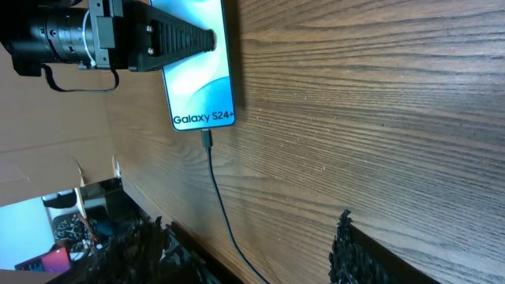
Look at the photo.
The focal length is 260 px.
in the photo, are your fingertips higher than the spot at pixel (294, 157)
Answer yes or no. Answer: no
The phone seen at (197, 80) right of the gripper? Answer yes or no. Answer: no
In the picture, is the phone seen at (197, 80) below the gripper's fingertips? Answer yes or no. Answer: no
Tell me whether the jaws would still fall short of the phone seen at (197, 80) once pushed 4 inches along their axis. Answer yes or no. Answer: yes
